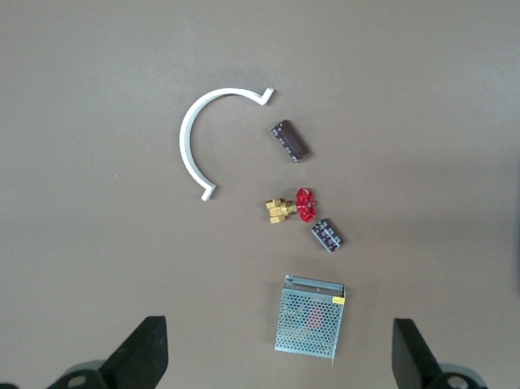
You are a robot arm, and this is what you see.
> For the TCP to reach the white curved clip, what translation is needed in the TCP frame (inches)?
left by 2.0 inches, up by 6.6 inches and forward by 16.2 inches
